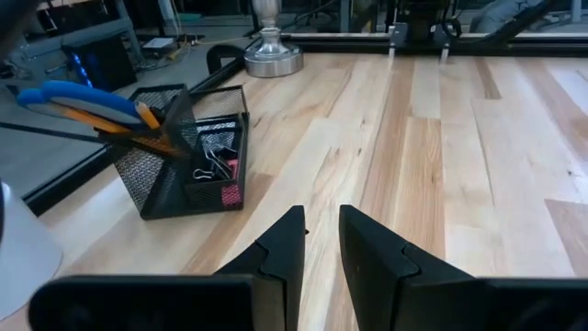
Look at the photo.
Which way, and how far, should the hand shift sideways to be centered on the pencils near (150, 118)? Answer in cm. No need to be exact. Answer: 12 cm to the left.
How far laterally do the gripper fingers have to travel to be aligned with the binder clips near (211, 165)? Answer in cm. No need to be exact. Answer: 11 cm to the left.
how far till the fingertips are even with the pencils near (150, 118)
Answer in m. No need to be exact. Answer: Roughly 0.12 m.
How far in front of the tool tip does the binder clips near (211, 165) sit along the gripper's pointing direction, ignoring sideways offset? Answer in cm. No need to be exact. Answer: Roughly 22 cm.
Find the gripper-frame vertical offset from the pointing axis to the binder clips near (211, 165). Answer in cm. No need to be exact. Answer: 6 cm down.
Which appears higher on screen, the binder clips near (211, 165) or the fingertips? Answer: The binder clips near (211, 165).
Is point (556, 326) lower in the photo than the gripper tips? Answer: Yes.
